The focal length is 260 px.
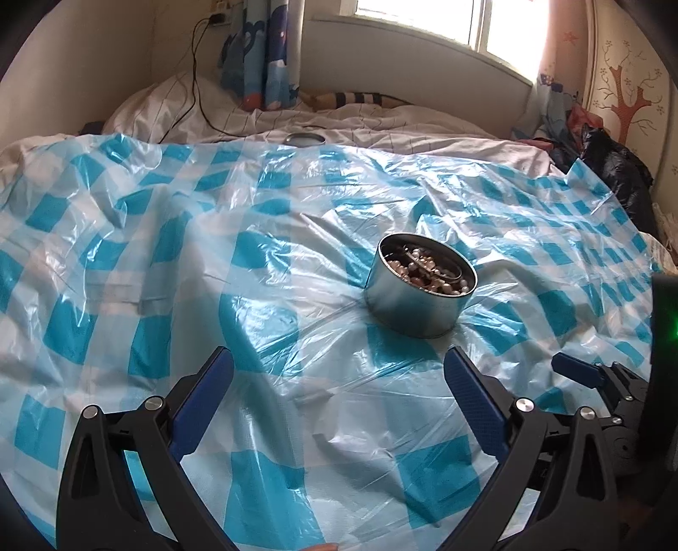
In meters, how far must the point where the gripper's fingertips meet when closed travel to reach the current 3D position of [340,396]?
0.042

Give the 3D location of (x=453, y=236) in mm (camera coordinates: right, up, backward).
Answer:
(155, 52, -322)

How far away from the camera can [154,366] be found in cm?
16.4

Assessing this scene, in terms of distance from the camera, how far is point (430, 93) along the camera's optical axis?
861mm

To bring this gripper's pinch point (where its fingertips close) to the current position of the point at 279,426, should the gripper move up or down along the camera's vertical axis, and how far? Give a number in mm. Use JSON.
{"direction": "down", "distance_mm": 49}

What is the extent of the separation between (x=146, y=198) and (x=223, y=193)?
0.399 feet

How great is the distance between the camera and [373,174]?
0.470 meters

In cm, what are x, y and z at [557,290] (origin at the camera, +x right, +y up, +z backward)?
(27.3, -1.7, -23.8)

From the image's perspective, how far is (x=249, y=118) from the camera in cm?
60.7

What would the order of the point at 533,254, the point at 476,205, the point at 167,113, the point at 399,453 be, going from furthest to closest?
the point at 167,113, the point at 476,205, the point at 533,254, the point at 399,453

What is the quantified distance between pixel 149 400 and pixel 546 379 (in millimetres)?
279

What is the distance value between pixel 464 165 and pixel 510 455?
62.3cm

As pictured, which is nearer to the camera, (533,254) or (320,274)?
(320,274)

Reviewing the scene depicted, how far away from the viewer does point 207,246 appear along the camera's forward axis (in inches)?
8.43

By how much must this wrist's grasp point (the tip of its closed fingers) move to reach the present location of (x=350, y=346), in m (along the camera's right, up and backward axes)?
(0.010, -0.016, -0.055)

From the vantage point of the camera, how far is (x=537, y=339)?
7.81 inches

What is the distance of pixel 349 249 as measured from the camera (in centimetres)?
28.4

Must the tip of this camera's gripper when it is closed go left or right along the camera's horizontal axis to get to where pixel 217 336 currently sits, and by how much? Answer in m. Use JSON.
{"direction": "left", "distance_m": 0.078}

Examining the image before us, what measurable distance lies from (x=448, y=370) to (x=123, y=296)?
0.903 ft

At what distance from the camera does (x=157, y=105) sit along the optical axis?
0.423 meters

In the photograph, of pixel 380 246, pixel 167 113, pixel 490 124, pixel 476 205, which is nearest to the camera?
pixel 380 246

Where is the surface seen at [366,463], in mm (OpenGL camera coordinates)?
(17, -109, -122)

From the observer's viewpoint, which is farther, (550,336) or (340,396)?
(550,336)

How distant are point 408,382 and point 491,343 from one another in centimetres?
9.5

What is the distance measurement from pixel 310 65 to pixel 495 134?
0.920m

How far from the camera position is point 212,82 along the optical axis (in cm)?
57.7

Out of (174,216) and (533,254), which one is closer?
(174,216)
